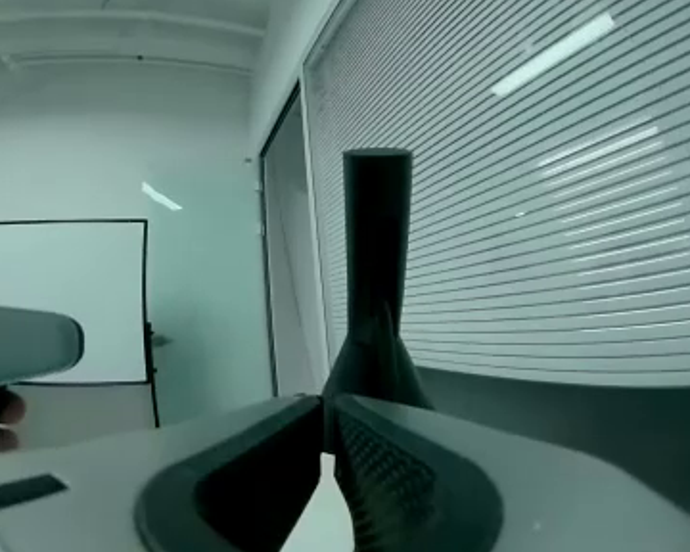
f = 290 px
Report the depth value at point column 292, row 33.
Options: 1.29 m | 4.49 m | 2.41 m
1.29 m

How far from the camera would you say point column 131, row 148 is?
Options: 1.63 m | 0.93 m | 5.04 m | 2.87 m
1.63 m

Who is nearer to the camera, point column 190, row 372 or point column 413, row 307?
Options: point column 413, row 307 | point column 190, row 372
point column 413, row 307

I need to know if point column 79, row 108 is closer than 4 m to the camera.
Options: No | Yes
Yes

